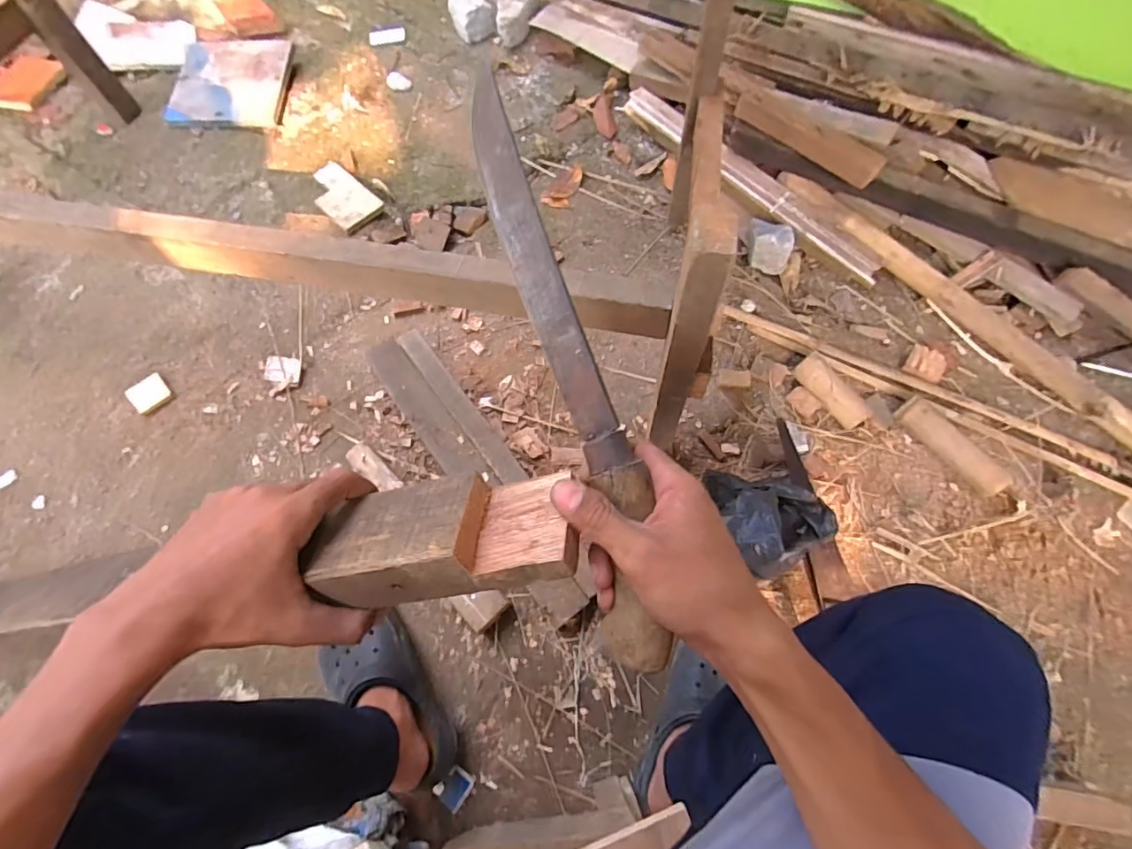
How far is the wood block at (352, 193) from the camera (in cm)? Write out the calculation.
Edges: (314, 173), (370, 221)
Real span: about 15.6 cm
Apparent span = sqrt((370 - 314)^2 + (221 - 173)^2) = 74 px
Focal length: about 510 px
Distance from the camera = focal length * real span / apparent span = 510 * 15.6 / 74 = 107.5 cm
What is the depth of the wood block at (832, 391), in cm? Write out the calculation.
Edges: (802, 360), (864, 423)
Real span: about 15.1 cm
Apparent span = sqrt((864 - 802)^2 + (423 - 360)^2) = 88 px
Distance from the camera = focal length * real span / apparent span = 510 * 15.1 / 88 = 87.5 cm
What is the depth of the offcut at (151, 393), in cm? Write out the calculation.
Edges: (131, 405), (167, 383)
Real span: about 7.3 cm
Apparent span = sqrt((167 - 131)^2 + (405 - 383)^2) = 42 px
Distance from the camera = focal length * real span / apparent span = 510 * 7.3 / 42 = 88.6 cm
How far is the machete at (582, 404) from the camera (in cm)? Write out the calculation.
Edges: (489, 68), (647, 671)
Real span: about 36.6 cm
Apparent span = sqrt((647 - 489)^2 + (671 - 68)^2) = 623 px
Distance from the camera = focal length * real span / apparent span = 510 * 36.6 / 623 = 30.0 cm
